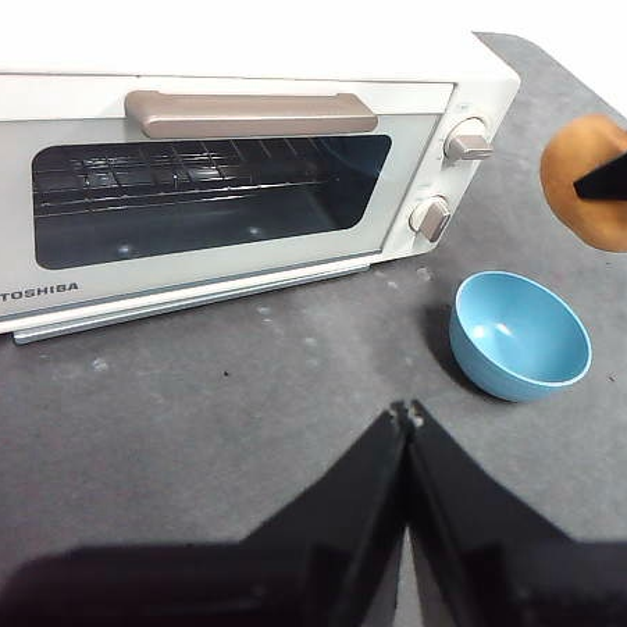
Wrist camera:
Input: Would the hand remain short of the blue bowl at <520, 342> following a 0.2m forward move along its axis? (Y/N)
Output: Y
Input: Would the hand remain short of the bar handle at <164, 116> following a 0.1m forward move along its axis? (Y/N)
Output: Y
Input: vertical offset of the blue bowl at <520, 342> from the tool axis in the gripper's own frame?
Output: Go 0.164m down.
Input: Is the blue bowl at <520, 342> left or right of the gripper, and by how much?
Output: Estimate: 0.101m right.
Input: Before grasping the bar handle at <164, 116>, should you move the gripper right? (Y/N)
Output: N
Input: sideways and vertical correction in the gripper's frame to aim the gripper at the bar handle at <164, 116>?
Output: Go 0.115m left and 0.045m up.
